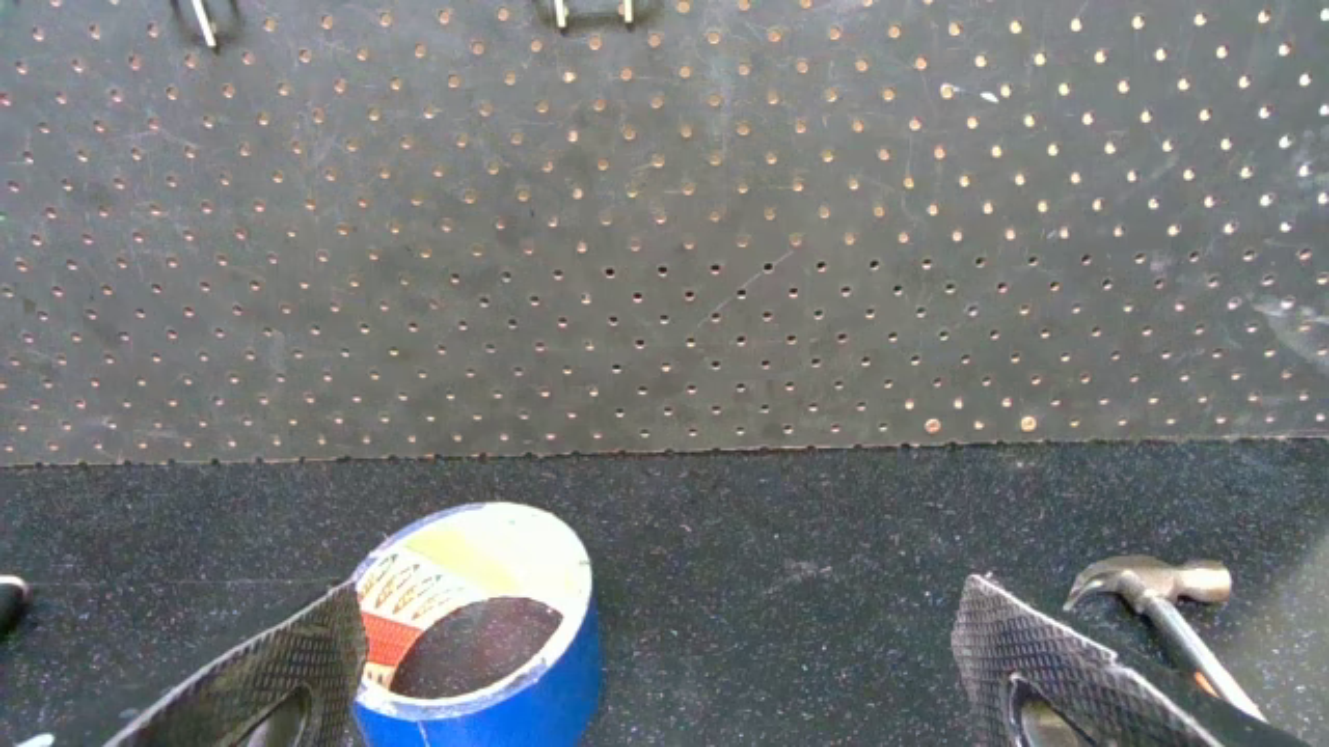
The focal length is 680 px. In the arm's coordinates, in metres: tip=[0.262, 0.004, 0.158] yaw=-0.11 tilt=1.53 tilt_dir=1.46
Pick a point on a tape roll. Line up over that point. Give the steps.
Tape roll: at (476, 621)
Going straight down, the gripper lands: below the picture
Error right in the picture: about -0.084 m
Error up in the picture: about 0.119 m
Picture right, in the arm's axes = (cos(yaw), sin(yaw)) = (cos(-0.11), sin(-0.11)) = (0.994, -0.110)
Picture up, in the arm's axes = (-sin(yaw), cos(yaw)) = (0.110, 0.994)
Move = error right * picture right + error up * picture up = -0.084 * (0.994, -0.110) + 0.119 * (0.110, 0.994) = (-0.070, 0.128) m
Target = tip + move = (0.262, 0.004) + (-0.070, 0.128) = (0.192, 0.132) m
Distance to move = sqrt((-0.070)^2 + 0.128^2) = 0.146 m
Lined up to begin with (within 0.02 m)? 0.146 >= 0.02, so no
